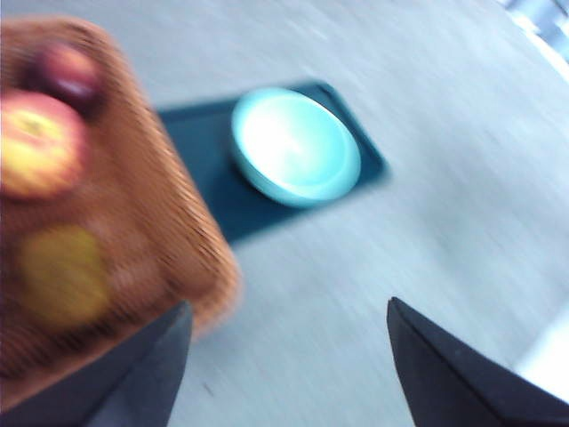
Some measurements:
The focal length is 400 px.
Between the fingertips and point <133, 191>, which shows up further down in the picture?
the fingertips
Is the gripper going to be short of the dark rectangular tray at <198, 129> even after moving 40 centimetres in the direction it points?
no
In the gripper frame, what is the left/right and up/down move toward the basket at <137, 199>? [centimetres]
12.9 centimetres to the left, 3.6 centimetres down
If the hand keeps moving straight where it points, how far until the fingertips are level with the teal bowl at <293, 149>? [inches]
13.1 inches
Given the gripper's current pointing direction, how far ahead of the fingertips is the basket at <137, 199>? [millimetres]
214 millimetres
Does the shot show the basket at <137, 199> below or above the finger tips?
above
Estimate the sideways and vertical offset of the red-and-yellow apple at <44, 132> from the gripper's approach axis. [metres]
0.167 metres to the left, 0.026 metres up
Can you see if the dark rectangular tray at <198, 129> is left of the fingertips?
yes
